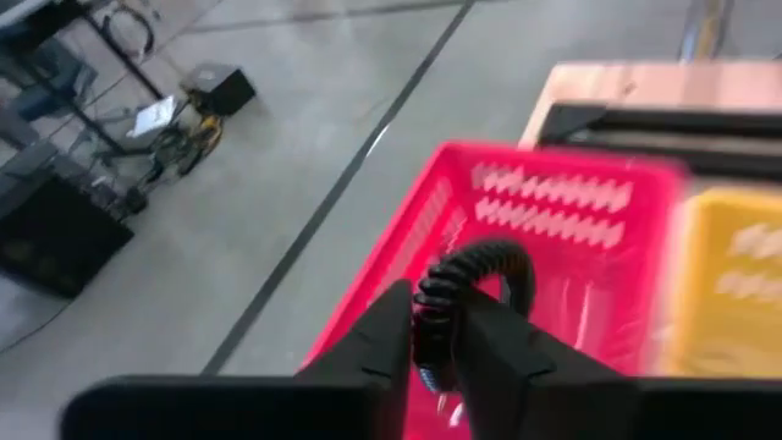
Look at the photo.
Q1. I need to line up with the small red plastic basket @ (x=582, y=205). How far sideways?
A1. 79 mm right

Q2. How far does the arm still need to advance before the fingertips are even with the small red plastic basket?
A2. 84 mm

